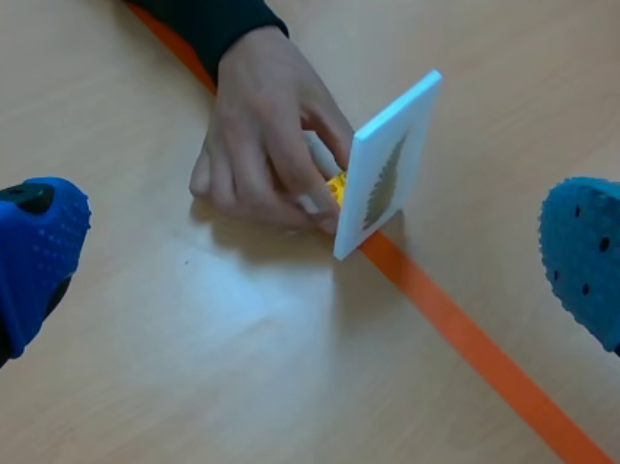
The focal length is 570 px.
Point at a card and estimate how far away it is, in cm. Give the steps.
Position in the image: (383, 172)
Edges: (335, 255), (428, 74)
Apparent size = √((428 - 335)² + (255 - 74)²) = 203 px
True size ≈ 11.3 cm
Distance = focal length · true size / apparent size = 570 · 11.3 / 203 = 31.7 cm
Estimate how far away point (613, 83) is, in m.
0.438
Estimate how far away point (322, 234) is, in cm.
34.7
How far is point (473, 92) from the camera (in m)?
0.426
